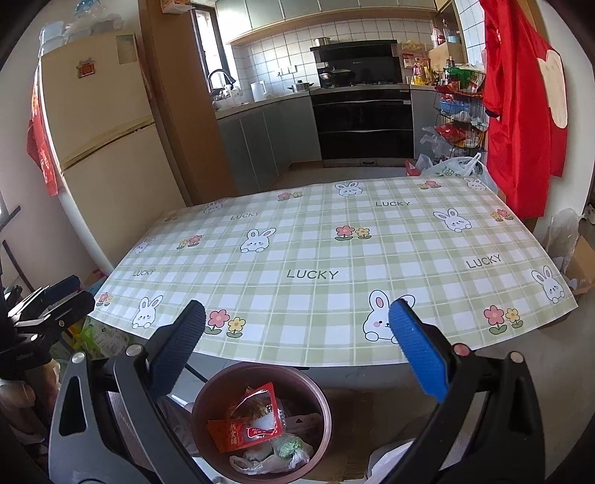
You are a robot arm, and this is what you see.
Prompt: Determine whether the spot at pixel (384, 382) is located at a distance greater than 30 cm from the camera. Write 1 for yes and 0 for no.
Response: 1

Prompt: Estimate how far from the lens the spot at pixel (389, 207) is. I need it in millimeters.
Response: 551 mm

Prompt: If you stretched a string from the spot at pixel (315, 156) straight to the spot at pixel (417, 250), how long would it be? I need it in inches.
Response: 79.4 in

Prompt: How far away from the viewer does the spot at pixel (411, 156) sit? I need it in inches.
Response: 74.7 in

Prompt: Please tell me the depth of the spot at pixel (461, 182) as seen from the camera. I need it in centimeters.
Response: 59.7 cm

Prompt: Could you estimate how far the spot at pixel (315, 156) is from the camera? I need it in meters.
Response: 2.235 m

